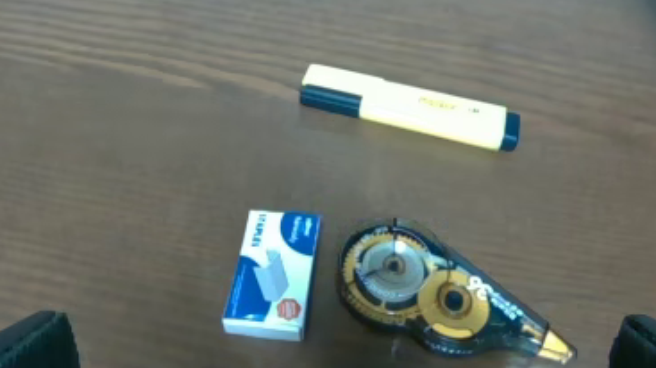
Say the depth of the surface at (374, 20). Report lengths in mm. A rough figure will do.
367mm
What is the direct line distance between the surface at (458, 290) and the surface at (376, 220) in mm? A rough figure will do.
53mm
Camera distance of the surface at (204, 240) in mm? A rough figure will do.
260mm
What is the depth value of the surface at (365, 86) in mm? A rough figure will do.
308mm
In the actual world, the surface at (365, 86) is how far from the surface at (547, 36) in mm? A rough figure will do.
142mm
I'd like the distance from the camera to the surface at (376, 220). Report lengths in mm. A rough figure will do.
271mm
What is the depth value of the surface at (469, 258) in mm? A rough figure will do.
261mm
